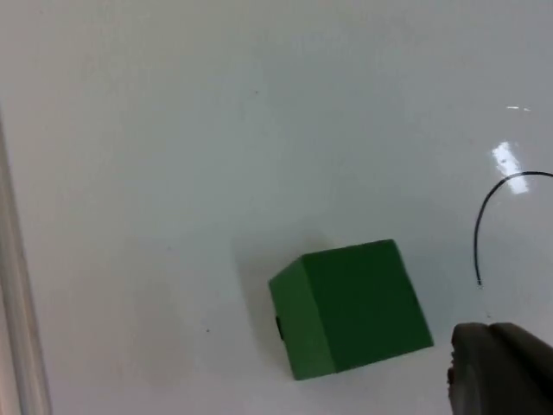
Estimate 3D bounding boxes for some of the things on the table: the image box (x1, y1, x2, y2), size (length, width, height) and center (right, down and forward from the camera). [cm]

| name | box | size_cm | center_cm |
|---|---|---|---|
| green cube block | [270, 240, 433, 380] | [4.9, 4.5, 5.5] | [3.0, 4.9, 24.4] |

